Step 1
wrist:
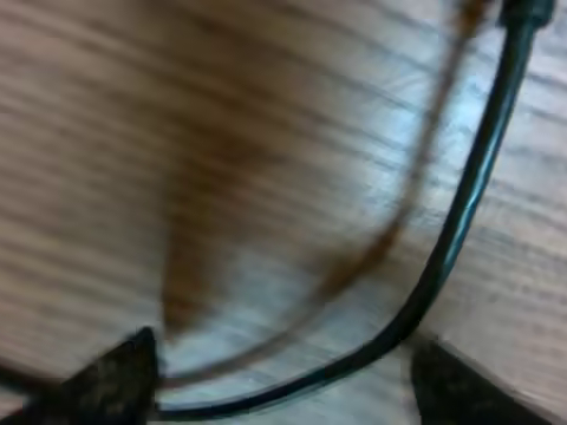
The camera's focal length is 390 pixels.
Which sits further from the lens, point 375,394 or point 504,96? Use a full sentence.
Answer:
Comparing point 375,394 and point 504,96, the more distant object is point 375,394.
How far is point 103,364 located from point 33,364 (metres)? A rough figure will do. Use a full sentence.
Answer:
Going straight from point 103,364 to point 33,364 covers 0.06m.
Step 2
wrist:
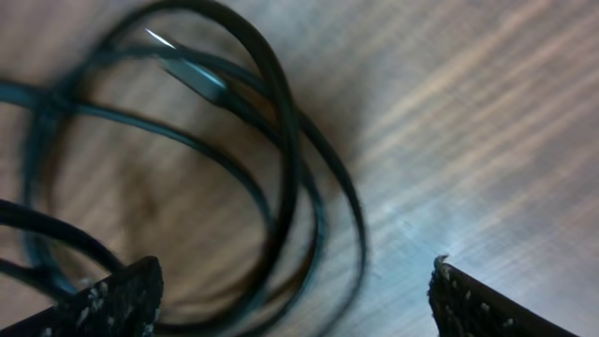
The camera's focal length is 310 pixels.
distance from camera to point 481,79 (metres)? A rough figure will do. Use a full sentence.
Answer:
The camera sees point 481,79 at a depth of 0.12m.
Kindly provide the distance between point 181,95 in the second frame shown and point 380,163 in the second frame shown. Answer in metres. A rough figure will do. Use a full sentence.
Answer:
The segment joining point 181,95 in the second frame shown and point 380,163 in the second frame shown has a length of 0.08m.
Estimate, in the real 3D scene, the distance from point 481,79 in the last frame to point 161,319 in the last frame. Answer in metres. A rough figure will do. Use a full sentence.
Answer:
Point 481,79 in the last frame and point 161,319 in the last frame sit about 0.18m from each other.
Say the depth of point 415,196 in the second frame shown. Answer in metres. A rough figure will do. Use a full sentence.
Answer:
From the look of it, point 415,196 in the second frame shown is 0.13m from the camera.
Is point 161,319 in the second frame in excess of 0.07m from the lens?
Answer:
Yes.
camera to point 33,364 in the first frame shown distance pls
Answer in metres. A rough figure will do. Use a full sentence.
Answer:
The camera is separated from point 33,364 in the first frame shown by 0.11m.
